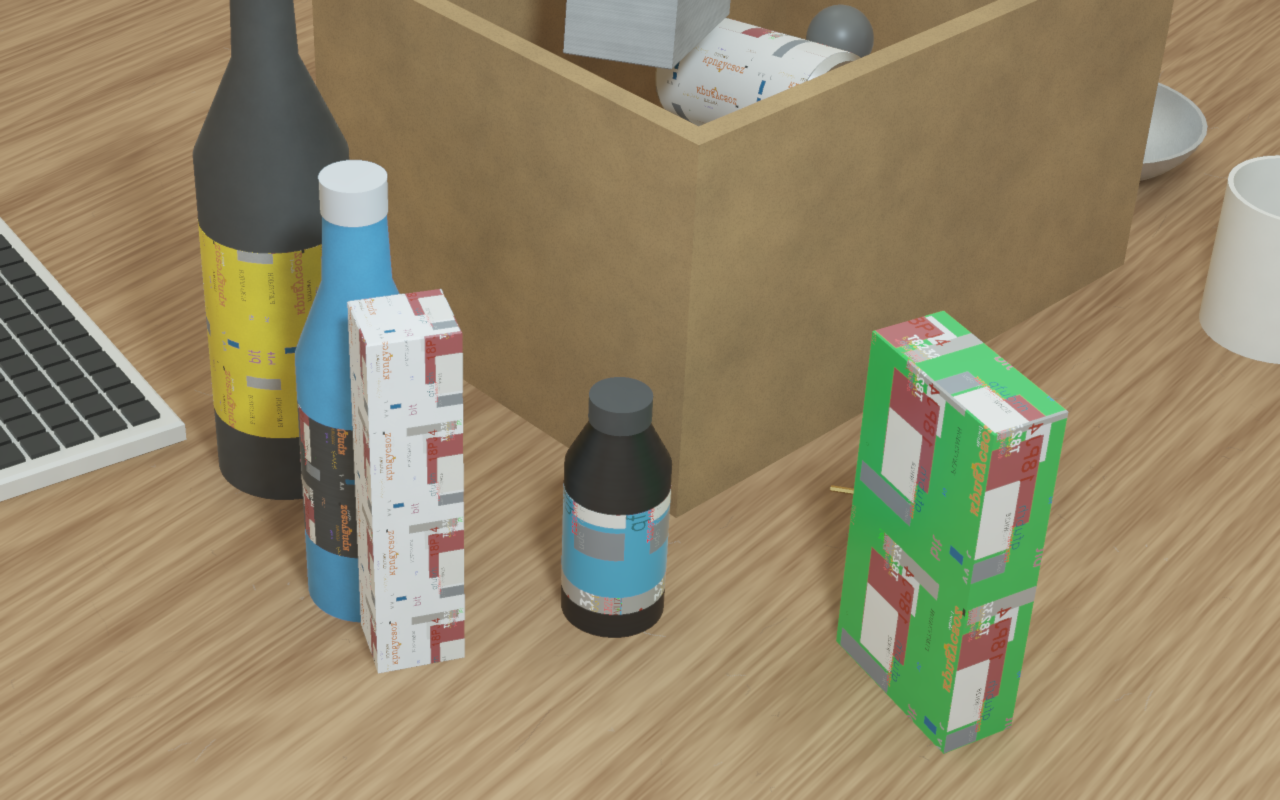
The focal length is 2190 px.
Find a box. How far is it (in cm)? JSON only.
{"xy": [408, 477], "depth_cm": 98.4}
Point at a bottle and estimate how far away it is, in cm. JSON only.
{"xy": [616, 514], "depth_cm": 102.8}
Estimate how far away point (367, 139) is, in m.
1.231
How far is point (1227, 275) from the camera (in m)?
1.293
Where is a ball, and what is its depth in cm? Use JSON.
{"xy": [842, 30], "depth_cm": 127.5}
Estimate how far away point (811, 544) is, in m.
1.139
